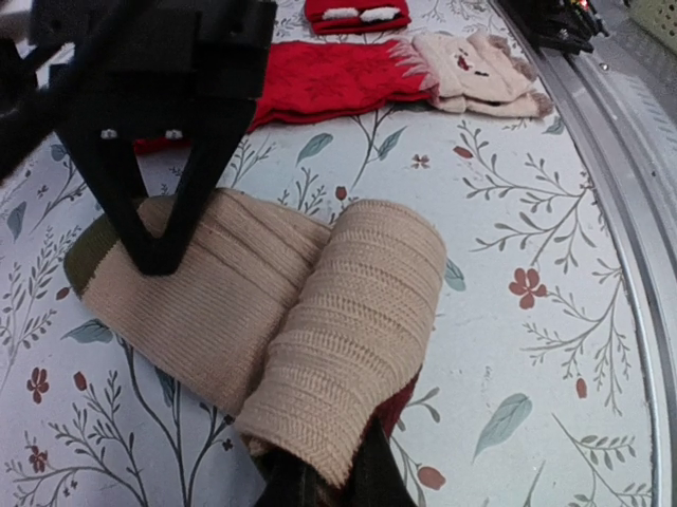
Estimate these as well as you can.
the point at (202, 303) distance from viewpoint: 12.5 cm
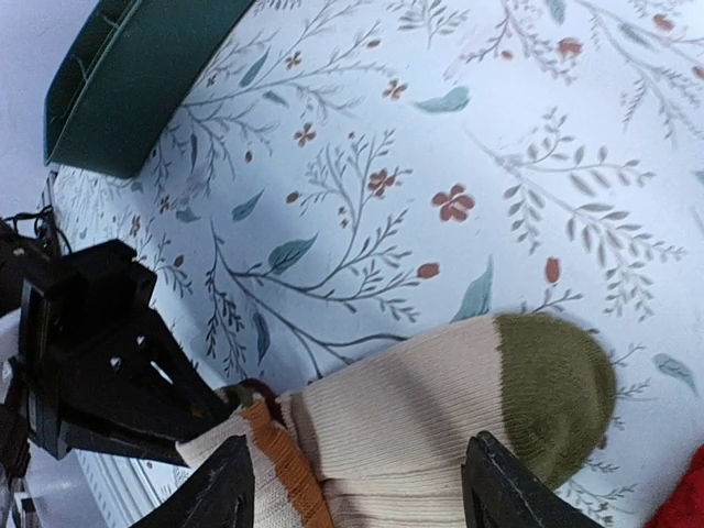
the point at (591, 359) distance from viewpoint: 10.9 cm
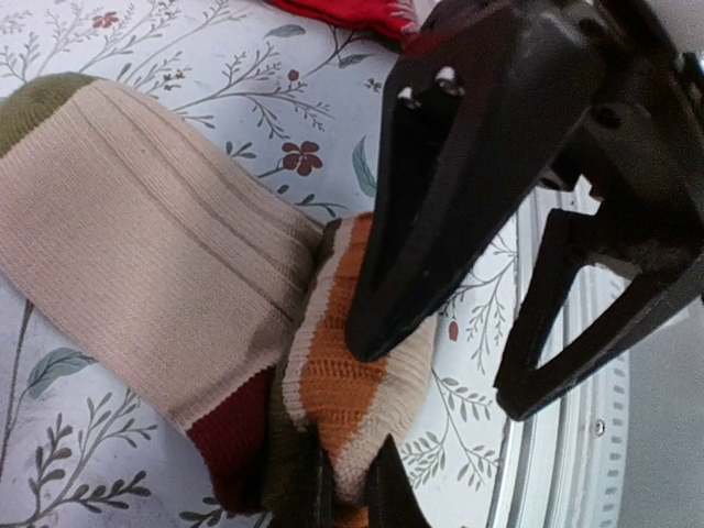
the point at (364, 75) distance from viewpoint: 18.4 cm
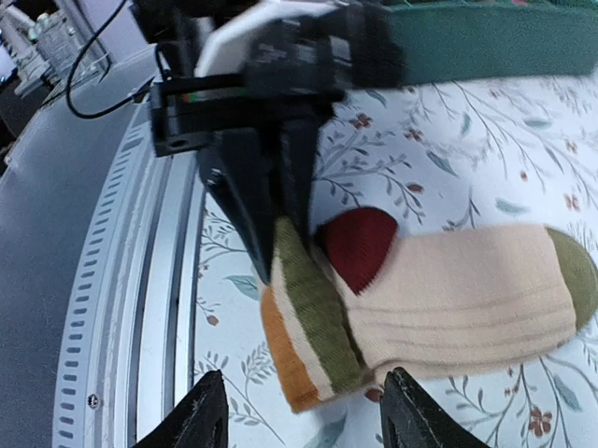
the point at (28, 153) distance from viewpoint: 44.2 cm
